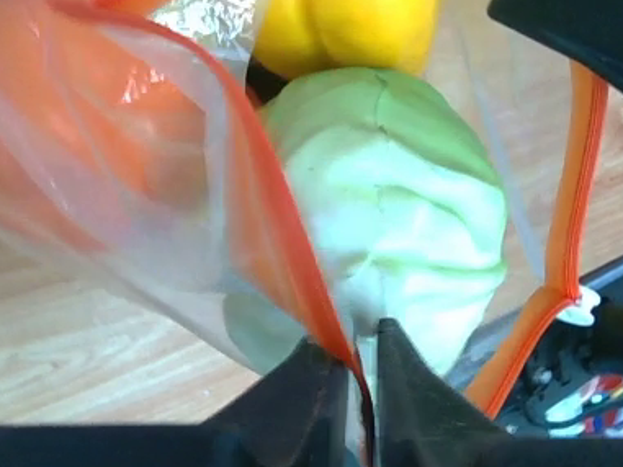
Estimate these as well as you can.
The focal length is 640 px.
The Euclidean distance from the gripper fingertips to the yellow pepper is 3 inches.
